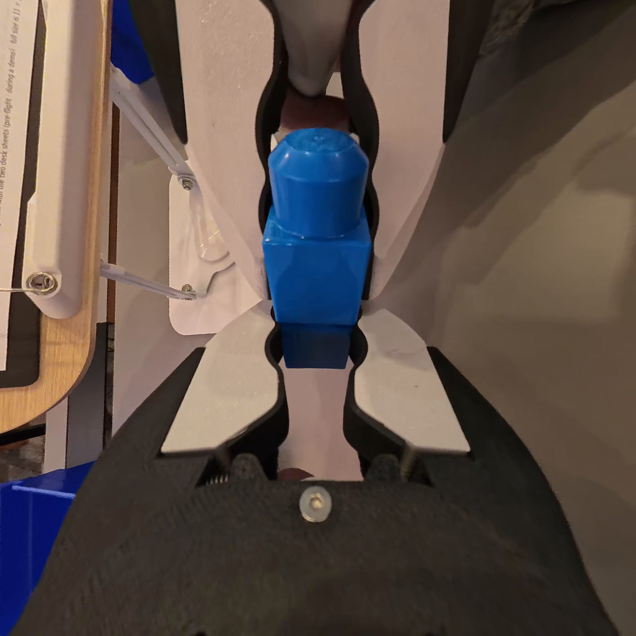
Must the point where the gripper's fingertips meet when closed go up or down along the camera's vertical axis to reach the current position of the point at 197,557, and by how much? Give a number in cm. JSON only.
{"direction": "down", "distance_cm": 4.9}

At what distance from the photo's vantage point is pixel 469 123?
0.22 meters

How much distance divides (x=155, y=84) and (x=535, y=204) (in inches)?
20.04

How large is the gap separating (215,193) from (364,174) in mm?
47

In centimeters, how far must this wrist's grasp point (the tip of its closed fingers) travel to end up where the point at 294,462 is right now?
19.9

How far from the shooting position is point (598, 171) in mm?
188

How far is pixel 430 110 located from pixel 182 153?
385 millimetres

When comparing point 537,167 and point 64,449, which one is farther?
point 64,449

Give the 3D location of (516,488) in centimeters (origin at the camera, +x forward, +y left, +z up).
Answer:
(5.5, -4.1, -3.5)

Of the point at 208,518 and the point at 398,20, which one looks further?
the point at 398,20

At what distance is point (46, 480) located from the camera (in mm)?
292

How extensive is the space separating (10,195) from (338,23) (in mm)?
183

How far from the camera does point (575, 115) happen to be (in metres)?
0.20

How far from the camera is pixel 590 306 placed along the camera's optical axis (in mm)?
186

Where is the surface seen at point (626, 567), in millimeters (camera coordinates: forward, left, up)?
(171, -198, -160)

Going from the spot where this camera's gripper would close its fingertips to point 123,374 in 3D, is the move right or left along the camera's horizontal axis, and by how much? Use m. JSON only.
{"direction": "left", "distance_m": 0.275}

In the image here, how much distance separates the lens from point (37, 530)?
1.020 ft

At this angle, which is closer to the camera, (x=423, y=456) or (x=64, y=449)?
(x=423, y=456)

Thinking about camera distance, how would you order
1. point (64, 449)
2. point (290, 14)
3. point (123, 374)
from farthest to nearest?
point (64, 449), point (123, 374), point (290, 14)

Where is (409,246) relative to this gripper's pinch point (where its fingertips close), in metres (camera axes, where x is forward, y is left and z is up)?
(0.093, -0.081, 0.053)

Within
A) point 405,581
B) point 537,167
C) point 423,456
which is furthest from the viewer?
point 537,167

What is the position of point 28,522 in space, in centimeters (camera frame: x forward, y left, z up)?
(30.5, 33.2, -23.4)

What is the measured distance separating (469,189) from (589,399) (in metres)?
0.18

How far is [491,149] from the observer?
0.21 metres

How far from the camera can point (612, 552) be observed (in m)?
0.17

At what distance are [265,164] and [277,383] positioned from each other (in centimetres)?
6.7

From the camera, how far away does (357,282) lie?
8.8cm
